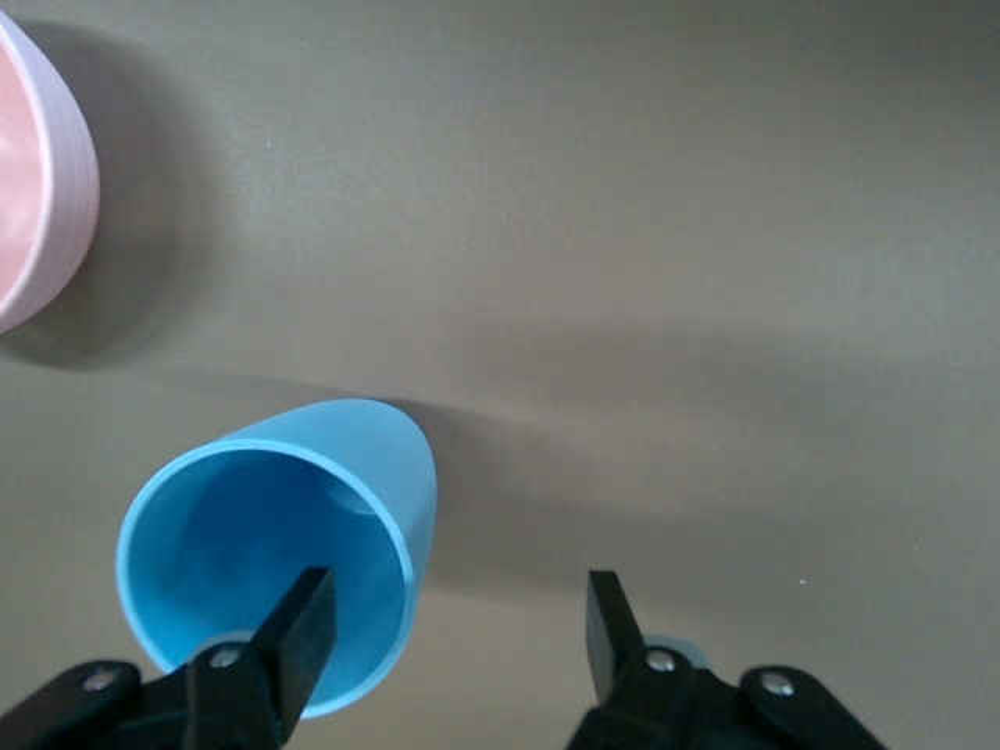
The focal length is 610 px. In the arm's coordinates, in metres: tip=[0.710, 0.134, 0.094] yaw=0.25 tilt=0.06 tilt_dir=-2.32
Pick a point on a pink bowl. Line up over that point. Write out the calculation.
Pink bowl: at (50, 188)
Spot straight below the gripper: (487, 483)
Error right in the image ≈ -0.128 m
Error up in the image ≈ 0.115 m
Image right, in the arm's axes = (cos(yaw), sin(yaw)) = (cos(0.25), sin(0.25)) = (0.969, 0.247)
Image up, in the arm's axes = (-sin(yaw), cos(yaw)) = (-0.247, 0.969)
Move = error right × image right + error up × image up = -0.128 × (0.969, 0.247) + 0.115 × (-0.247, 0.969) = (-0.152, 0.080) m
Target = tip + move = (0.710, 0.134) + (-0.152, 0.080) = (0.558, 0.214) m
Distance to move = √((-0.152)² + 0.080²) = 0.172 m
Lined up already (within 0.02 m)? 0.172 ≥ 0.02, so no
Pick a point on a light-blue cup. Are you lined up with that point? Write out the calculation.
Light-blue cup: at (185, 574)
Spot straight below the gripper: (487, 483)
Error right in the image ≈ -0.082 m
Error up in the image ≈ 0.001 m
Image right, in the arm's axes = (cos(yaw), sin(yaw)) = (cos(0.25), sin(0.25)) = (0.969, 0.247)
Image up, in the arm's axes = (-sin(yaw), cos(yaw)) = (-0.247, 0.969)
Move = error right × image right + error up × image up = -0.082 × (0.969, 0.247) + 0.001 × (-0.247, 0.969) = (-0.080, -0.019) m
Target = tip + move = (0.710, 0.134) + (-0.080, -0.019) = (0.630, 0.115) m
Distance to move = √((-0.080)² + (-0.019)²) = 0.082 m
Lined up (within 0.02 m)? 0.082 ≥ 0.02, so no
